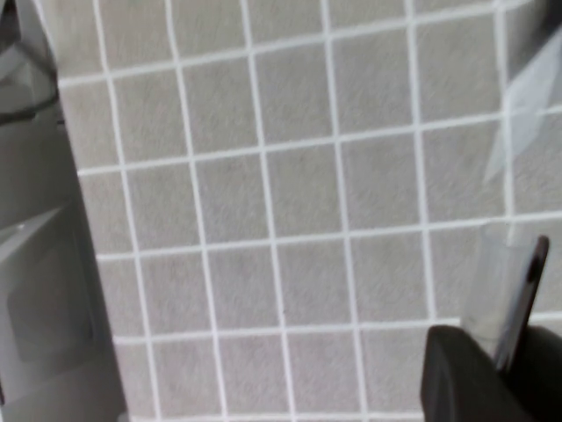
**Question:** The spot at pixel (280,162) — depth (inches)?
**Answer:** 10.3 inches.

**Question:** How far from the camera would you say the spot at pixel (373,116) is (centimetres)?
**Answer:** 24.8 centimetres.

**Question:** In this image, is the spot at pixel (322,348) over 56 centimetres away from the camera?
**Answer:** No.

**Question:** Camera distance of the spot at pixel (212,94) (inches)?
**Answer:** 10.3 inches.

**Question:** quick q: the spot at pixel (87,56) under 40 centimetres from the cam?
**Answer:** Yes.

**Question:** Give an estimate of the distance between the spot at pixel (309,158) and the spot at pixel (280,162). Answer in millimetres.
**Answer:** 14 millimetres.

